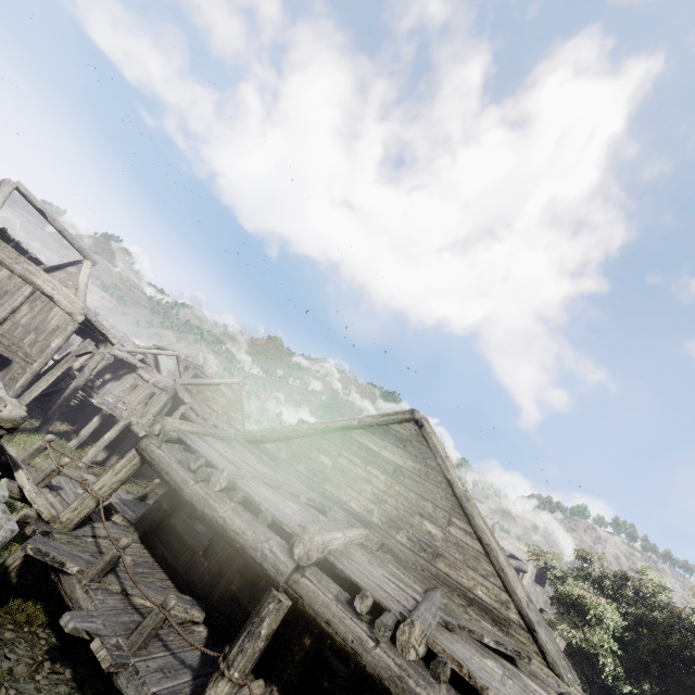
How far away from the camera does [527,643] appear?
19.7ft

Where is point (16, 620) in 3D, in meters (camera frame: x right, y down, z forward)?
(-6.15, 5.08, 6.46)

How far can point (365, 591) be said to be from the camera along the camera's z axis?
5270 mm

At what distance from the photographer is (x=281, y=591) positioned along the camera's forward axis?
5316 mm

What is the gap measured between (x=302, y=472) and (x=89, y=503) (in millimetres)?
4477

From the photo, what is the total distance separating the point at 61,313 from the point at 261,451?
1390 cm

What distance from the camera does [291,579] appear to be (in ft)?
17.6

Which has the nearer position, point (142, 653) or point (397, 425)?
point (142, 653)

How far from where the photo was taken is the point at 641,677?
508 inches

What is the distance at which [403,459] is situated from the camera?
838 centimetres

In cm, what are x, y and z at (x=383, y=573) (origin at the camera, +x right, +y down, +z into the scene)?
(64, 396, 607)

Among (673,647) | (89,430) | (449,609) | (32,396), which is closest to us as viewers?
(449,609)

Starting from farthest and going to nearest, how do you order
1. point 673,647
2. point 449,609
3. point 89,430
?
point 89,430, point 673,647, point 449,609

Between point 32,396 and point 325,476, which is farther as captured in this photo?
point 32,396

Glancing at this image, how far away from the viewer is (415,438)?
8578 millimetres

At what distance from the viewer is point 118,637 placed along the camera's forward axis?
5.20 m

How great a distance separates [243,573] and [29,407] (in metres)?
20.9

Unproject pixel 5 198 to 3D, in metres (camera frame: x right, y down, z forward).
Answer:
(-15.97, -6.98, 16.25)

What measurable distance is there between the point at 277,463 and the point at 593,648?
48.1 ft

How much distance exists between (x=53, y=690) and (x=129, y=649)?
182 centimetres

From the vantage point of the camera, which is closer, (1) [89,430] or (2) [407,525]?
(2) [407,525]

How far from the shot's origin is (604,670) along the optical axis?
13.3 metres

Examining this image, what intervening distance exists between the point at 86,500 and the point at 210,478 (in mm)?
2591
